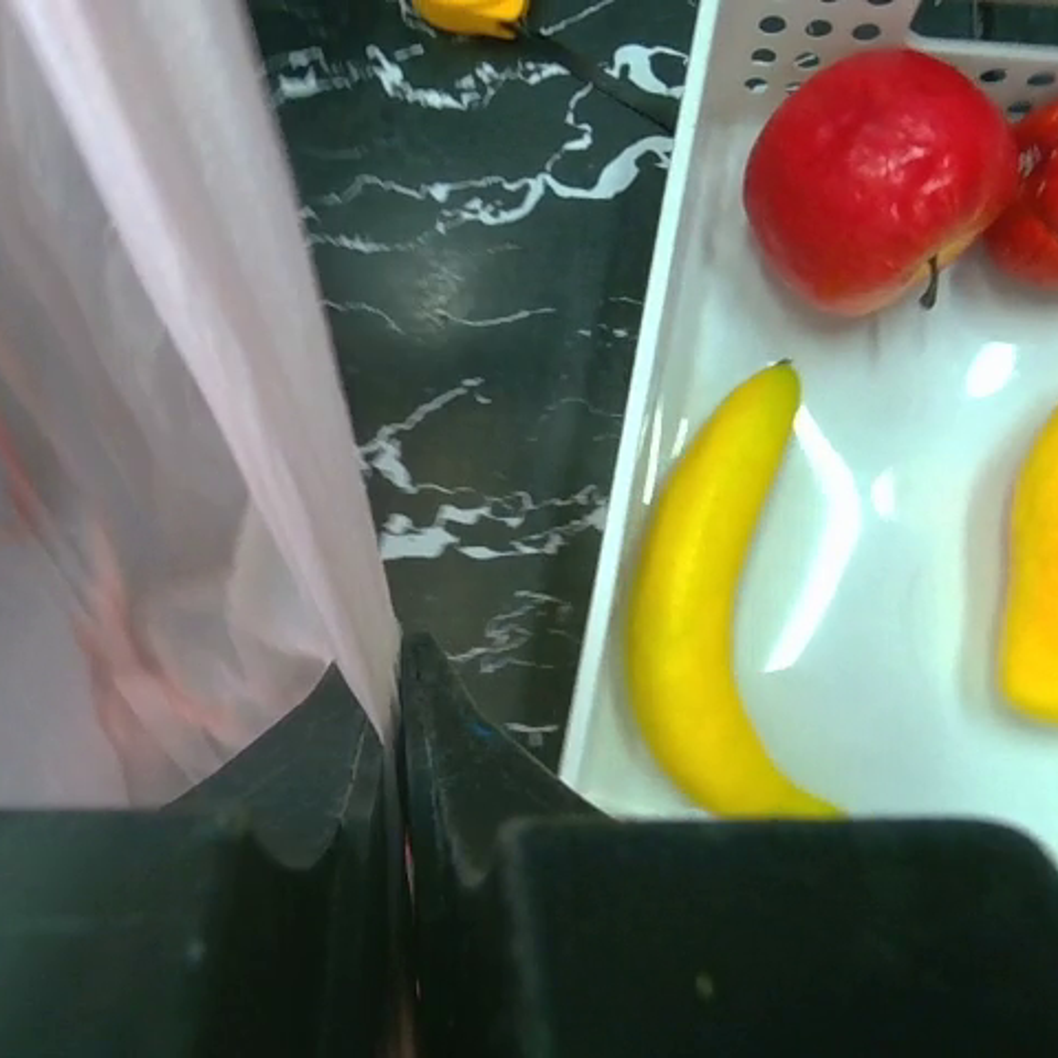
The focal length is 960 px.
The Euclidean distance from the banana located at x=706, y=512 to the apple located at x=880, y=177 measures 114 mm.
A gripper closing on the apple located at x=880, y=177 needs an opening of about 73 mm.
Looking through the camera, the banana located at x=706, y=512 is about 316 mm away.
